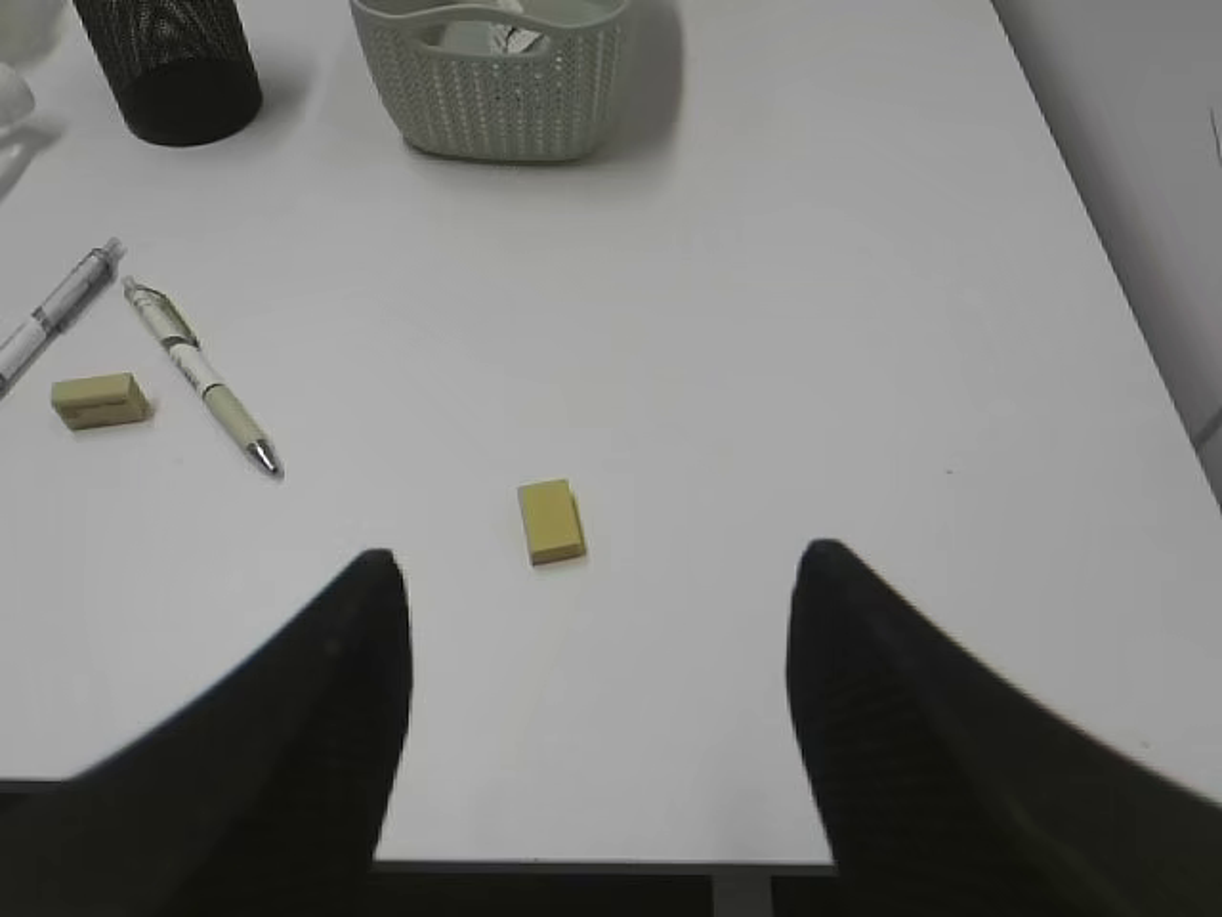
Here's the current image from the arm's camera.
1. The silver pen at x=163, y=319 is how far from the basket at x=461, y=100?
It comes to 7.2 inches.
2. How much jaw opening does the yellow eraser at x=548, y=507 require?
Best guess: 0.8 inches.
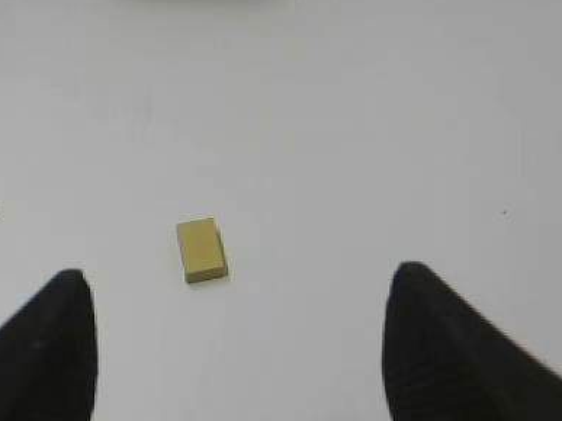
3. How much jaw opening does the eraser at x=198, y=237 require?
Best guess: 0.8 inches.
